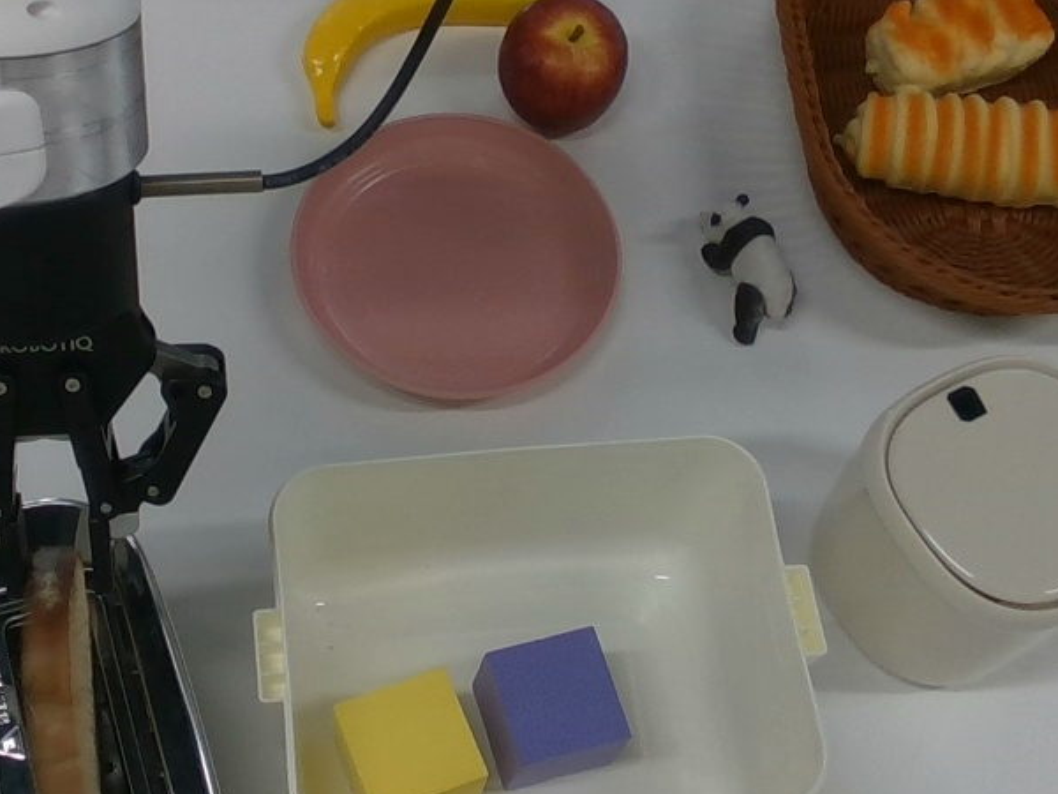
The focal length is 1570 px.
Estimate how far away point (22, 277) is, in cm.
50.7
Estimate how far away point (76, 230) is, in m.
0.505
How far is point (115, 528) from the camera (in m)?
0.601
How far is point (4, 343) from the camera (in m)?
0.520
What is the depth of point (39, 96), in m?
0.469
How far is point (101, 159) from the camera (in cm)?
49.3
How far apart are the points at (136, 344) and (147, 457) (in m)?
0.060
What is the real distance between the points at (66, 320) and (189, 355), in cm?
6.6
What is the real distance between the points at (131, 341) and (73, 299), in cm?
4.1
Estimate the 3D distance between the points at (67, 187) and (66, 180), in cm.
0.3
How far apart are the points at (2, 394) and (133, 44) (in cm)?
13.5
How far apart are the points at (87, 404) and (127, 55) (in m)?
0.129
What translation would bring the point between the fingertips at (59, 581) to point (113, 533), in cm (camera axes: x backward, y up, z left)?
1.9, 2.0, -2.5
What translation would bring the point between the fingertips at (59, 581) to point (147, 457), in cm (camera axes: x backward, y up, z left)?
2.3, 4.9, -3.8
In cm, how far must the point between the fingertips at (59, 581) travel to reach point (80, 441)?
8.0
